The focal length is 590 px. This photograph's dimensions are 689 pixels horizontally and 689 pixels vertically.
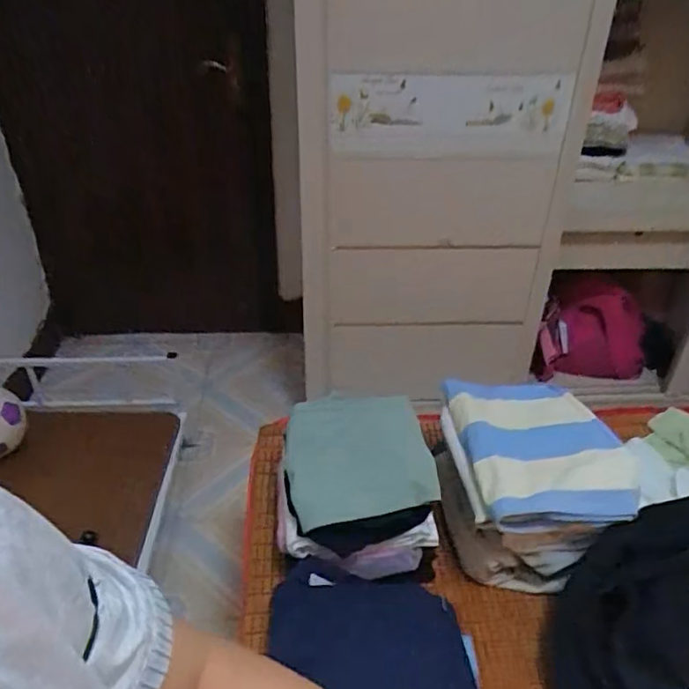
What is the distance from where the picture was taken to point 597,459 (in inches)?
36.42

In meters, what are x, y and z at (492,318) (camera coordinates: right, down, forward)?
(0.463, -0.082, 1.866)

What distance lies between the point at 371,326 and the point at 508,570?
100.1 cm

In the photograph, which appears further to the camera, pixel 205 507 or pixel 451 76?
pixel 205 507

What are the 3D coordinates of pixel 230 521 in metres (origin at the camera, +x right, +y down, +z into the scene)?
(-0.329, 0.510, 1.716)

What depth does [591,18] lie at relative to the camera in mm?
1423

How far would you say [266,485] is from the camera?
1.139 m

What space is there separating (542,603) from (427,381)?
3.912 feet

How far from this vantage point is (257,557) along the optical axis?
3.335 feet

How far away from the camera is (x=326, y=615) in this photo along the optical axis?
34.42 inches

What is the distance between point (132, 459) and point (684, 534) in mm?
1530

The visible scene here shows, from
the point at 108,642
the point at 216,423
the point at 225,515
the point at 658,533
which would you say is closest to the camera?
the point at 108,642

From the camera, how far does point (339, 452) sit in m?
0.968

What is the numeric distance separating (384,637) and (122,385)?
1292 mm

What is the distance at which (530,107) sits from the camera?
152.8cm

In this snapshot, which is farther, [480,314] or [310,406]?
[480,314]

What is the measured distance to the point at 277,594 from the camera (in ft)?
2.930

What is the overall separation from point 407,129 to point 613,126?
2.873 feet

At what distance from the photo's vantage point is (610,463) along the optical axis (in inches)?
36.05

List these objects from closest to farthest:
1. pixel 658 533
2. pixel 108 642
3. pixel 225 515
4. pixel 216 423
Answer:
pixel 108 642 → pixel 658 533 → pixel 225 515 → pixel 216 423

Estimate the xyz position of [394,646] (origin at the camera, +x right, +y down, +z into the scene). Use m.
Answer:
(0.072, 0.435, 0.857)

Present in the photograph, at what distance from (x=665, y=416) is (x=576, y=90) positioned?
0.882m

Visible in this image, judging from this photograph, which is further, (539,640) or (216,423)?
(216,423)
